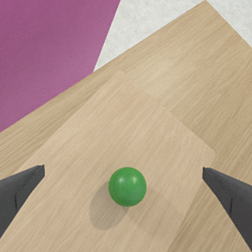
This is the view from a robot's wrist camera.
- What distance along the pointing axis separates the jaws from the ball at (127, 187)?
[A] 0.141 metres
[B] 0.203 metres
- [B]
